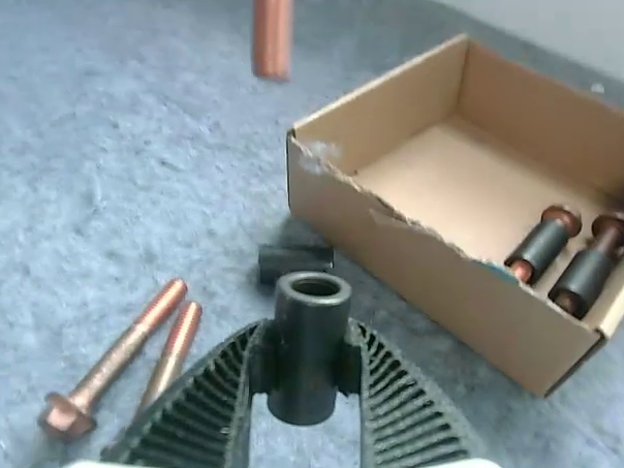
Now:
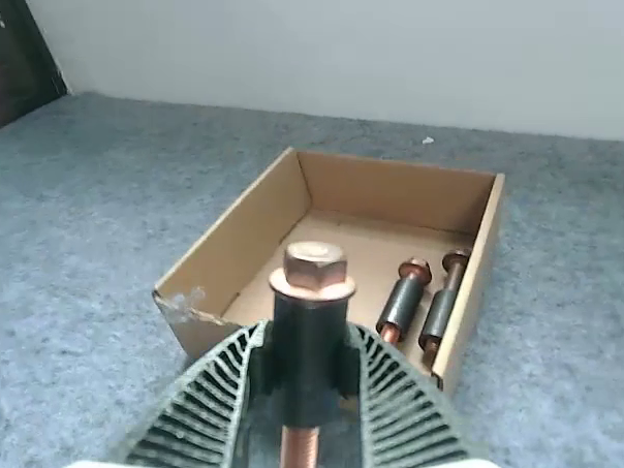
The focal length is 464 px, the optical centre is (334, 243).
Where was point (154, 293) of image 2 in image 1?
[290, 133]
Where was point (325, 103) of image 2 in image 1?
[493, 10]
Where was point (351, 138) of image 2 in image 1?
[511, 58]
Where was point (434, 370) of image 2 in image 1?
[599, 326]
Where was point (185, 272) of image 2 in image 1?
[324, 122]
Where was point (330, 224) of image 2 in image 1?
[469, 138]
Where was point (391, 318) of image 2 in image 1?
[527, 256]
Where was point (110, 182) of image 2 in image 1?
[240, 12]
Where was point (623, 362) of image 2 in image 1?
out of view
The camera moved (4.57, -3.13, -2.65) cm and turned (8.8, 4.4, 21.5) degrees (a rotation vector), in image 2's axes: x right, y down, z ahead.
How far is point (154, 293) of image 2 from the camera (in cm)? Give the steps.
Same point in image 1: (290, 133)
Lens distortion: small
Corrected for the turn = (290, 133) rotated by (-8.8, -4.4, -21.5) degrees = (232, 234)
Shift in x = 232 - 154 = 78 px
Pixels from centre = 232 - 334 = -102 px
Depth = (focal length * move right - pixels from centre * move ahead) / shift = (464 * 4.57 - (-102) * (-2.65)) / 78 = (2120.48 - 270.3) / 78 = 1850.18 / 78 = 23.7 cm
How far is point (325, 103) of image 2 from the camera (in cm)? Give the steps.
Same point in image 1: (493, 10)
Lens distortion: small
Corrected for the turn = (493, 10) rotated by (-8.8, -4.4, -21.5) degrees = (370, 64)
Shift in x = 370 - 325 = 45 px
Pixels from centre = 370 - 334 = 36 px
Depth = (focal length * move right - pixels from centre * move ahead) / shift = (464 * 4.57 - 36 * (-2.65)) / 45 = (2120.48 - (-95.4)) / 45 = 2215.88 / 45 = 49.2 cm
